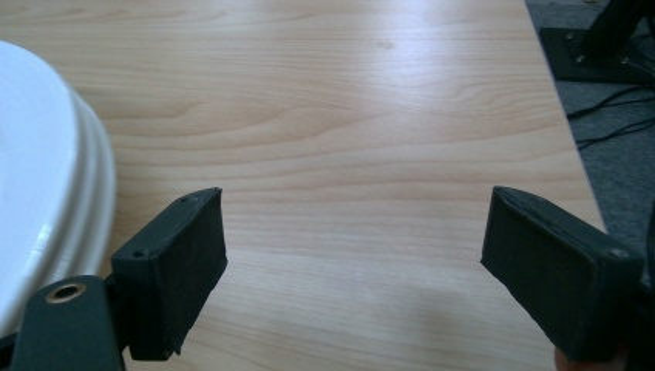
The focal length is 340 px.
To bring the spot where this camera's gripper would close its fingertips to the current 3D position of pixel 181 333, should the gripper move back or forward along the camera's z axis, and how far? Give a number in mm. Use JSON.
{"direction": "back", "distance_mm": 41}

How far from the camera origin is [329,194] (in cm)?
15.6

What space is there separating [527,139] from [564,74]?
57.36 inches

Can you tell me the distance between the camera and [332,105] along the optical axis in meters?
0.189

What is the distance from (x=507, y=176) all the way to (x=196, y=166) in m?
0.151

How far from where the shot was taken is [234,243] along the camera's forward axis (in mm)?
144

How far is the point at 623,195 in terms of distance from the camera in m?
1.011

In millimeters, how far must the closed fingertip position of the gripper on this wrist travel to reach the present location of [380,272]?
38

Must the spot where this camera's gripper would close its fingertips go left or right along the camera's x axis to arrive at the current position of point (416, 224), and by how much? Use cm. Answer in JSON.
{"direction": "right", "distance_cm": 3.0}

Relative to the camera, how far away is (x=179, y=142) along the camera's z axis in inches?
7.03

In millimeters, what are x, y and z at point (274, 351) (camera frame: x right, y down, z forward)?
(-19, 60, 120)

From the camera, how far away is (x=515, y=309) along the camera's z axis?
0.407 ft

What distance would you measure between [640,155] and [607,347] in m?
1.413

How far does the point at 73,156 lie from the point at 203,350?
79 millimetres

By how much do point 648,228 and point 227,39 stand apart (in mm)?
1236

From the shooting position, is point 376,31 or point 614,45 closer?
point 376,31

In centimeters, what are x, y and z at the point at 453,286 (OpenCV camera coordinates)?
(4.9, 3.9, 13.0)

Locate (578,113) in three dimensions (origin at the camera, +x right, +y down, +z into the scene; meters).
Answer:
(0.909, -0.258, 1.203)

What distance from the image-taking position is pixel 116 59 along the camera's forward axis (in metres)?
0.224

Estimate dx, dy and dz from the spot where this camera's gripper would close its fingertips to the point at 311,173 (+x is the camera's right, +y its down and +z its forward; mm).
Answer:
(-16, -12, 51)

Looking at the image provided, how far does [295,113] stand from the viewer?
18.6cm

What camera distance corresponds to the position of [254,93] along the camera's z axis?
0.197m

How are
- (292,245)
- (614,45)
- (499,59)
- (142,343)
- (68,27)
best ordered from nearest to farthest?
(142,343) → (292,245) → (499,59) → (68,27) → (614,45)

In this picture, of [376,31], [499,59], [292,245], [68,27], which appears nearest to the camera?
[292,245]

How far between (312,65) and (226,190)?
100 millimetres

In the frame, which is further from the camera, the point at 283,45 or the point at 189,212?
the point at 283,45

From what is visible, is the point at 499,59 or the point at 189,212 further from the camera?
the point at 499,59
